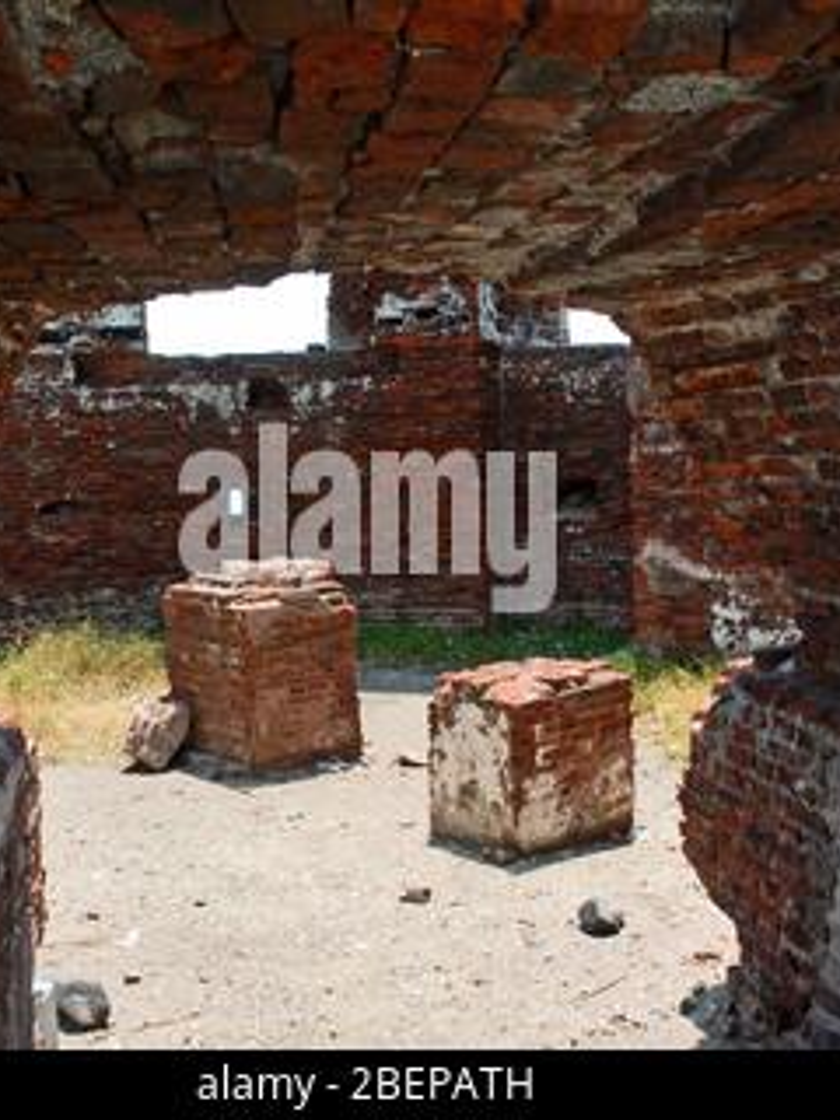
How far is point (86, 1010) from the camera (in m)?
4.824
